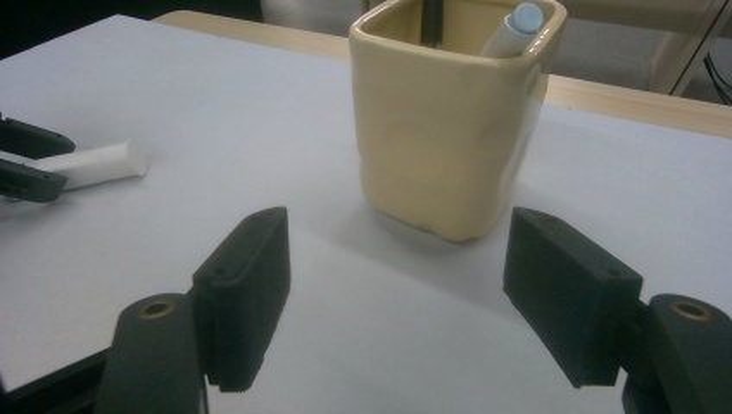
Find the distance between the cream square cup at 453,112 and the camera. Answer in a sentence.
=> It's about 16 cm away.
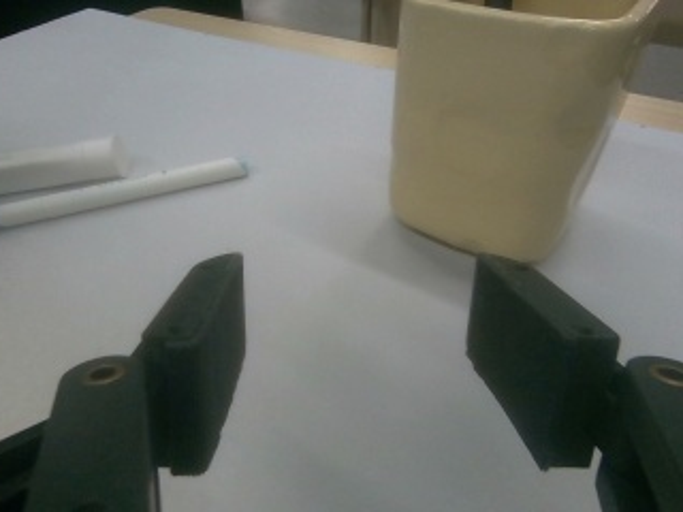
Find the distance between the white pen at 116,193 and the camera. Answer in a sentence.
=> It's about 27 cm away.
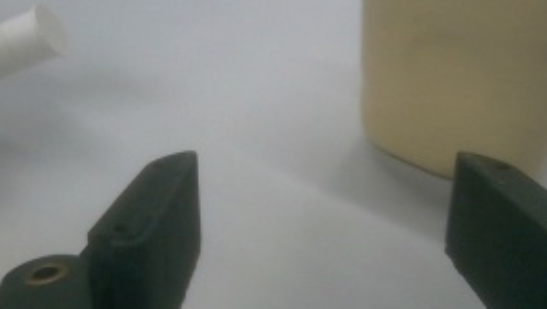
Find the distance between the cup at 491,38 and the camera. Answer in a sentence.
=> It's about 14 cm away.
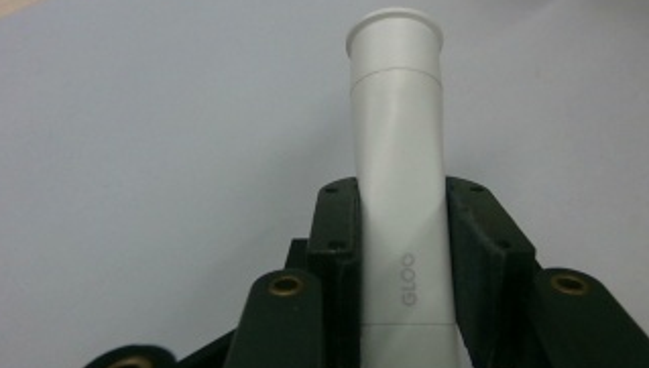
Find the distance between point 468,210 and the camera. Answer in a sentence.
=> It's about 8 cm away.
